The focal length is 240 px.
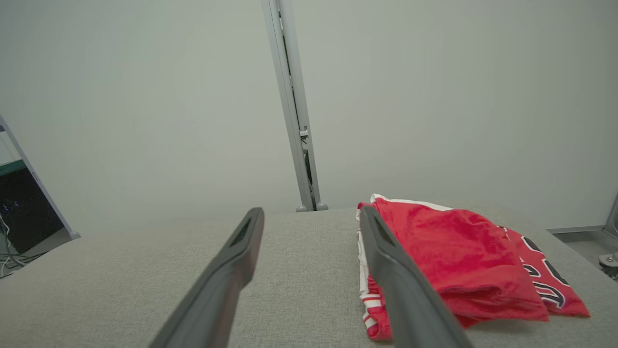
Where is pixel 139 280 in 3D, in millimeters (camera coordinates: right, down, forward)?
(-274, 141, 380)

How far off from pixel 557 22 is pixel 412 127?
0.425 meters

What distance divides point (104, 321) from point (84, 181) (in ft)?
2.624

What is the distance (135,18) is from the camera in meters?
0.637

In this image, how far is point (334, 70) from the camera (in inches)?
25.96

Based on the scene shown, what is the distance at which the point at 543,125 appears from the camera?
2.139 ft

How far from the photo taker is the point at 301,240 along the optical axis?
41.2 cm

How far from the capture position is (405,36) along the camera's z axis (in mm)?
608

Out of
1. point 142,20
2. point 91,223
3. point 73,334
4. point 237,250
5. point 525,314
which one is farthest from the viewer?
point 91,223

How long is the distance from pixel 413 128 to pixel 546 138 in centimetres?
38.8

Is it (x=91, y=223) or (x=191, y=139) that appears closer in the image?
(x=191, y=139)

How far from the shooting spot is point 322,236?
415 mm

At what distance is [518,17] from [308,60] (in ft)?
1.769

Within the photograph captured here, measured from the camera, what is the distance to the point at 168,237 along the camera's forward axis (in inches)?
20.19

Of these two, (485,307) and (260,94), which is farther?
(260,94)

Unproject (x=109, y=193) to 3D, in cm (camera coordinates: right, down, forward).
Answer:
(-73.6, -0.1, 86.6)

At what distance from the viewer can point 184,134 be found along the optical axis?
2.494 feet

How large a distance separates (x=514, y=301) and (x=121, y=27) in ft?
3.324

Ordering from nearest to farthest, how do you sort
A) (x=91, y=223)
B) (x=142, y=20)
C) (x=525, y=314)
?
1. (x=525, y=314)
2. (x=142, y=20)
3. (x=91, y=223)

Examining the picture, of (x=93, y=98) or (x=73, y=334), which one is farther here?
(x=93, y=98)

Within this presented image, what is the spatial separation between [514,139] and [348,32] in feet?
1.863

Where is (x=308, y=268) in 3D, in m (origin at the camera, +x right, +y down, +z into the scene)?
(0.001, 0.107, 0.343)

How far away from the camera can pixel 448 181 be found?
75.1cm
